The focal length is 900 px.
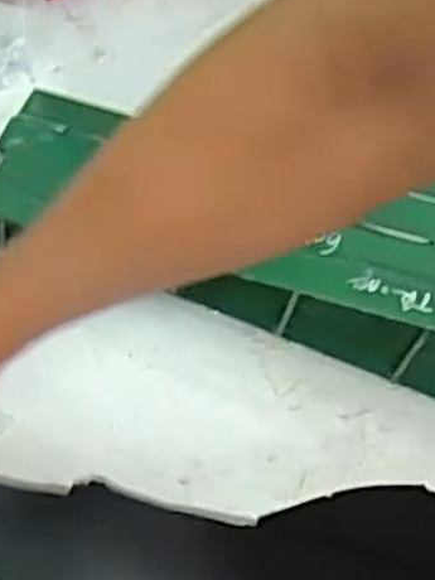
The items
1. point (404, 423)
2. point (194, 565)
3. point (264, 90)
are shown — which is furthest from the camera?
point (404, 423)

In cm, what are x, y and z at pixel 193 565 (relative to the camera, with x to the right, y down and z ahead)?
(-1.5, 16.6, 53.8)

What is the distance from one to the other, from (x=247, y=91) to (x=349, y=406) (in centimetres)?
33.2

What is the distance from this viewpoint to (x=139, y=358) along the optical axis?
2.016ft

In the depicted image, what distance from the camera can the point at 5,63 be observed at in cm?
73.6

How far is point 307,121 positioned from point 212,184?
5.1 centimetres

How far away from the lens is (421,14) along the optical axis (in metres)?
0.291

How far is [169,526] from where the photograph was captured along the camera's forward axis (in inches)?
21.54

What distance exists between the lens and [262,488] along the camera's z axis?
578 millimetres

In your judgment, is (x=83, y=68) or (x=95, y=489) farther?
(x=83, y=68)

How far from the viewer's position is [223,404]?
0.602 metres

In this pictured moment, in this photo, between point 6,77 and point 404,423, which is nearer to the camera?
point 404,423

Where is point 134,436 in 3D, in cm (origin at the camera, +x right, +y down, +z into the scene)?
(-5.5, 9.6, 58.3)

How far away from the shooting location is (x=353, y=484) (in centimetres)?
58.3

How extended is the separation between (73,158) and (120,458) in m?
0.222

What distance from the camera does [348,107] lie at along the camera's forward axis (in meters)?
0.320

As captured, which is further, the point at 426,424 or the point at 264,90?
the point at 426,424

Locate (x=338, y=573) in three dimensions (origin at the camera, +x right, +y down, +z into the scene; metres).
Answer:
(0.073, 0.172, 0.544)

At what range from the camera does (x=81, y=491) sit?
549mm

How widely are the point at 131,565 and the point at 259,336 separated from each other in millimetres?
183

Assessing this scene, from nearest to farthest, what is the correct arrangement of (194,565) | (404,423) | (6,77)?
1. (194,565)
2. (404,423)
3. (6,77)

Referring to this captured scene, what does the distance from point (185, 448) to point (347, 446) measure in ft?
0.352

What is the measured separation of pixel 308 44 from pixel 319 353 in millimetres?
346
